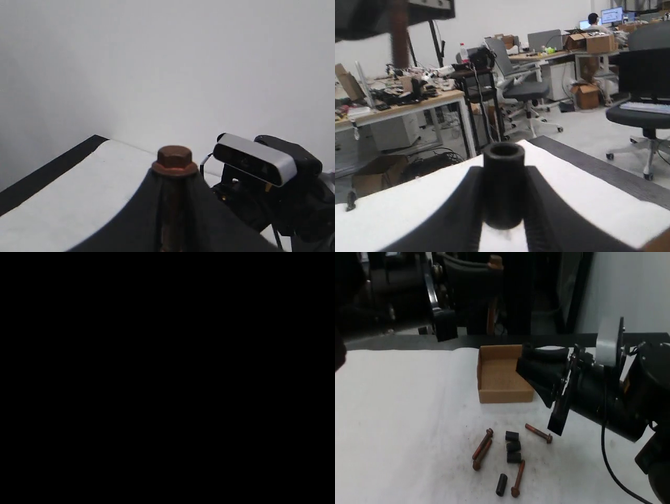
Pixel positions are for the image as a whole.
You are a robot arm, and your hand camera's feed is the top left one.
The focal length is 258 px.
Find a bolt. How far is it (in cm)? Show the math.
Pixel: (175, 160)
Endpoints: (157, 156), (191, 156)
Apparent span = 191 − 157 = 34 px
Real span ≈ 1.5 cm
Distance = focal length × real span / apparent span = 258 × 1.5 / 34 = 11.4 cm
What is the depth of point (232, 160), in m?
0.249
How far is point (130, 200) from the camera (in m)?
0.086
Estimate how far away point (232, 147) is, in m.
0.243
